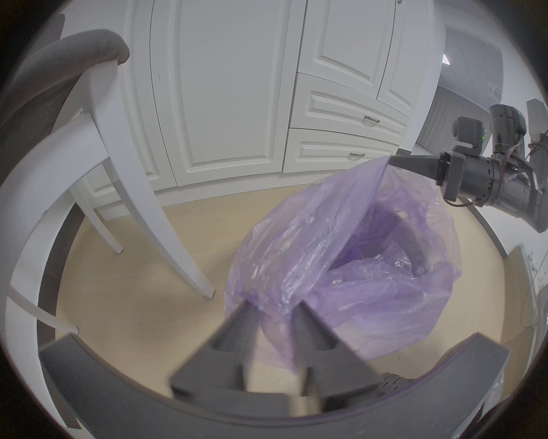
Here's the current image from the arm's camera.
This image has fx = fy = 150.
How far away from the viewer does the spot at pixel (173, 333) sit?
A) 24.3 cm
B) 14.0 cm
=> A) 24.3 cm
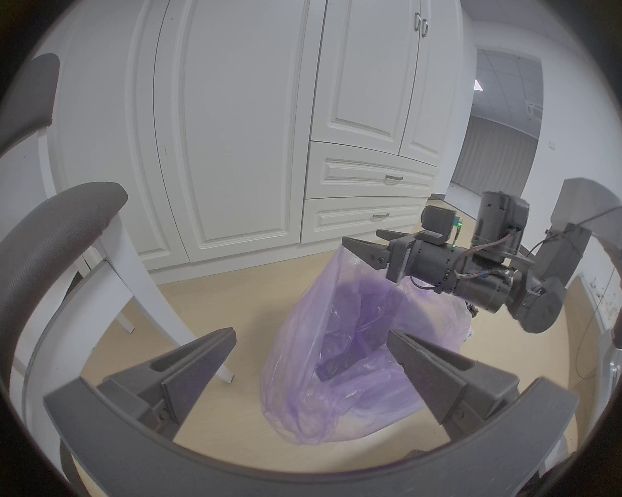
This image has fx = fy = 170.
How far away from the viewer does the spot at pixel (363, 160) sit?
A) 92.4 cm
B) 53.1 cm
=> B) 53.1 cm
